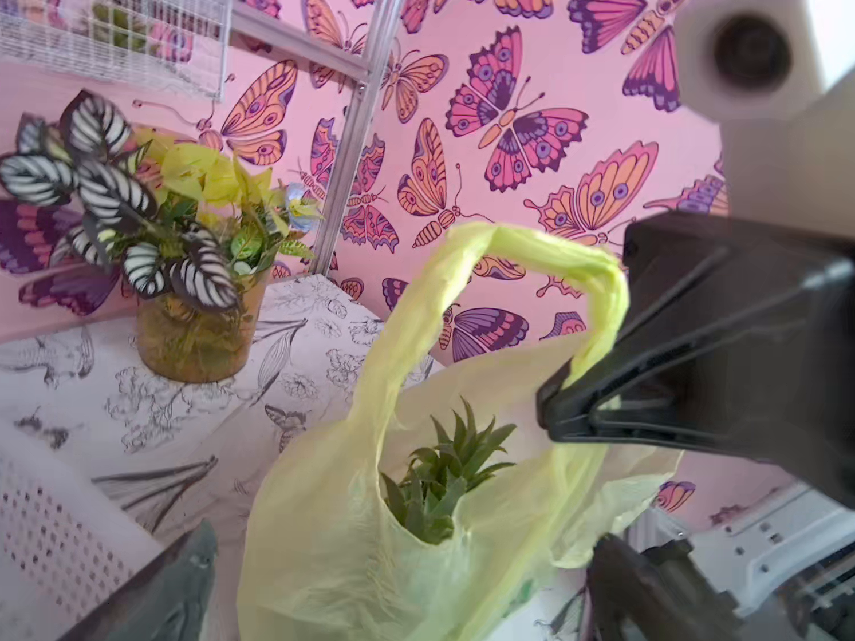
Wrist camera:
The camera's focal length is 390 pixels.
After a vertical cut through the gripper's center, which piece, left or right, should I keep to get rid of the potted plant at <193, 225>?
Right
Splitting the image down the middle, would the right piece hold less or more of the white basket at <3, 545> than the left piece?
Less
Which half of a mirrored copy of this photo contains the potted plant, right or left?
Right
